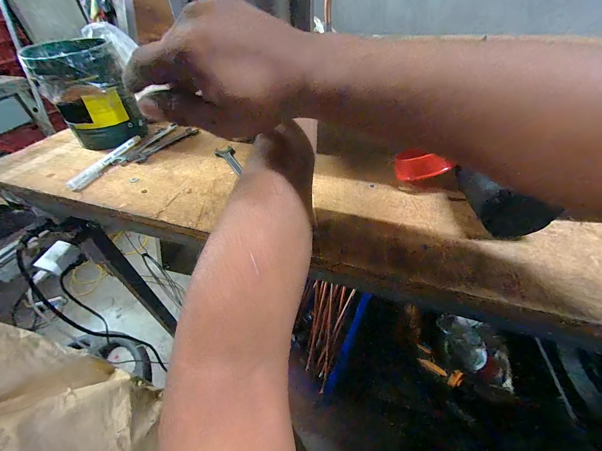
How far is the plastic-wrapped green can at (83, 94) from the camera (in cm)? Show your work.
Edges: (60, 40), (109, 149)
True size ≈ 18.4 cm
Apparent size = √((109 − 60)² + (149 − 40)²) = 120 px
Focal length ≈ 260 px
Distance from the camera = focal length × true size ÷ apparent size = 260 × 18.4 ÷ 120 = 39.9 cm
